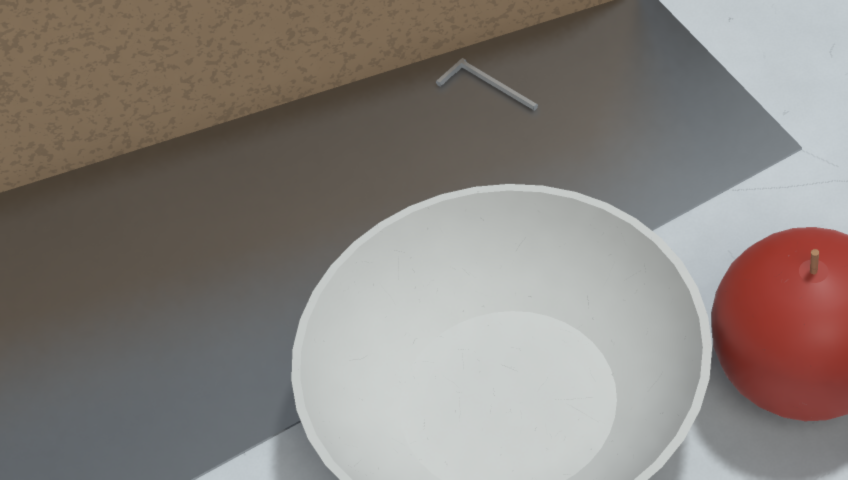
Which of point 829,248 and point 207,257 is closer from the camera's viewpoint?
point 829,248

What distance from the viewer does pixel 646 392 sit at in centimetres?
61.5

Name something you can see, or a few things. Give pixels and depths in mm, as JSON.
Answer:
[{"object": "bowl", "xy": [502, 343], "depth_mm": 644}]

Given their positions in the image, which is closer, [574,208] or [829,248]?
[829,248]

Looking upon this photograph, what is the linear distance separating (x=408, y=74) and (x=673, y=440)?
224 mm

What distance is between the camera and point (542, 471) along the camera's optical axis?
0.611 metres

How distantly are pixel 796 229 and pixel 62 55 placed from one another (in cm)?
27.8

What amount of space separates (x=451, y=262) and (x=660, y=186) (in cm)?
9.0

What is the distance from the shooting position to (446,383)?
2.089ft

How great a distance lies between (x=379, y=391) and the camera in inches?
24.90

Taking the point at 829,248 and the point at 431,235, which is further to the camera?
the point at 431,235

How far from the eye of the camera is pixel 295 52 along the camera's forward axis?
0.713 meters

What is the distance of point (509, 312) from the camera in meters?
0.651

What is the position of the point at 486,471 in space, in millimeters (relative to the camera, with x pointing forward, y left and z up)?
(613, -21, -79)

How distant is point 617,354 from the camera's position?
632 mm

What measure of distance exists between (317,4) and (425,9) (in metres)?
0.046

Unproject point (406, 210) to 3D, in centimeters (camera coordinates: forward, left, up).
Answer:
(64.3, 0.6, 1.1)

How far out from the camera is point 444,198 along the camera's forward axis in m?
0.645
